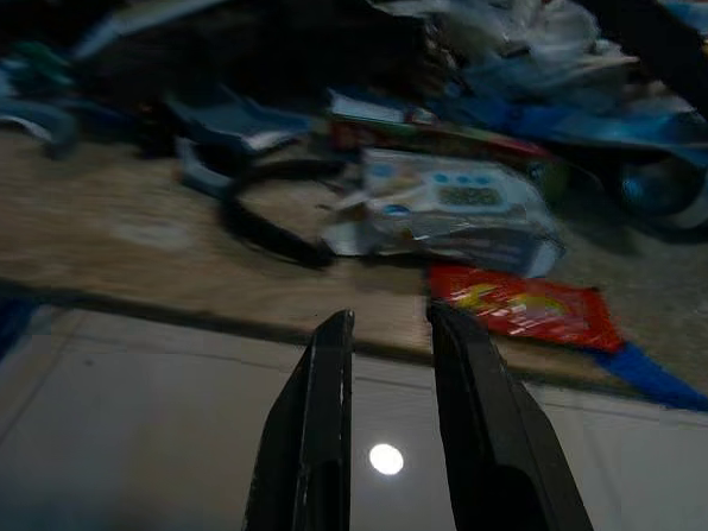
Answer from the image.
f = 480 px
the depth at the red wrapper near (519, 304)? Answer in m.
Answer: 0.190 m from the camera.
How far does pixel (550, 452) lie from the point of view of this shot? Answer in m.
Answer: It's roughly 0.072 m from the lens.
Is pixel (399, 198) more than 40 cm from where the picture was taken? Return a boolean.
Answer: False
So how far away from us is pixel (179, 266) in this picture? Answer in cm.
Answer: Looks like 19.0 cm.
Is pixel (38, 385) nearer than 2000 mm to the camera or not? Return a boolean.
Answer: True
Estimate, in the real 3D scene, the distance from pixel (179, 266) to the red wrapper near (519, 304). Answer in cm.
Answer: 13.3 cm
